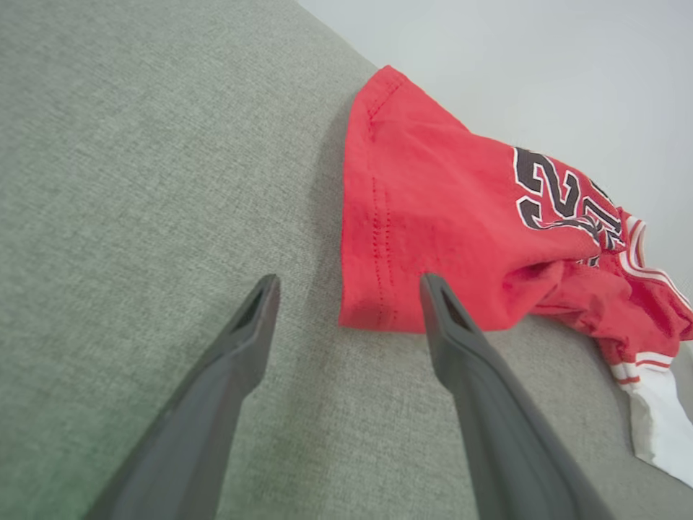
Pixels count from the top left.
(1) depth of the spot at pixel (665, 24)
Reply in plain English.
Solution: Close to 42.5 centimeters.
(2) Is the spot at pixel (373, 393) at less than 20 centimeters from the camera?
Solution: yes
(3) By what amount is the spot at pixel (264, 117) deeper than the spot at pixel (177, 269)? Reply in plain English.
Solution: Estimated 5.8 centimeters.
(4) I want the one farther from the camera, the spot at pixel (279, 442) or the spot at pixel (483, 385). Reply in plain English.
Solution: The more distant is the spot at pixel (279, 442).
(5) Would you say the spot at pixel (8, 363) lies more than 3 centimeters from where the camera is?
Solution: yes
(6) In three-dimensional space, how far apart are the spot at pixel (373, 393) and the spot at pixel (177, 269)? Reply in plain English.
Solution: Straight line: 8.1 centimeters.
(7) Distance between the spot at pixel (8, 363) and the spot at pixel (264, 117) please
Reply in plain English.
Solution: Estimated: 13.5 centimeters.
